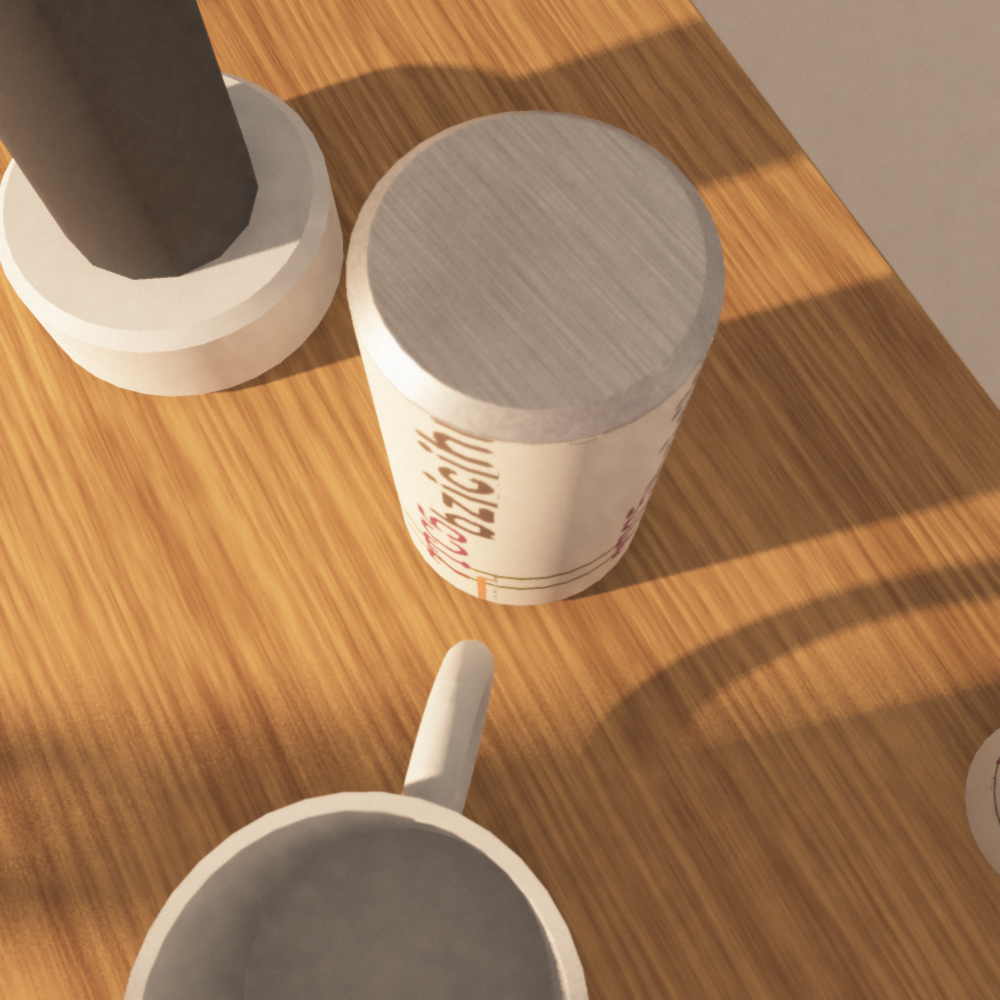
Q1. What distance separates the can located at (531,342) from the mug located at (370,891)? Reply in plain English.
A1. roughly 15.1 centimeters

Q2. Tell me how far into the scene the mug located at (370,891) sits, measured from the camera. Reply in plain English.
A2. Roughly 26.2 centimeters.

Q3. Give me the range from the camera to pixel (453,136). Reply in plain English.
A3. I'd say 19.2 centimeters.

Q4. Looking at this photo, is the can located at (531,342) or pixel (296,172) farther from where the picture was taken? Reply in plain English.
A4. Pixel (296,172) is further.

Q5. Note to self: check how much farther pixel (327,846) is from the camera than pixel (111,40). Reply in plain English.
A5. That's about 5.0 centimeters.

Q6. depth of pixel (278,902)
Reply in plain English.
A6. Maybe 26.1 centimeters.

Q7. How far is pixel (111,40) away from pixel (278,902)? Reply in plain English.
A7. Roughly 19.4 centimeters.

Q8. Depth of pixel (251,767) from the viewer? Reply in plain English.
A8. 27.5 centimeters or so.

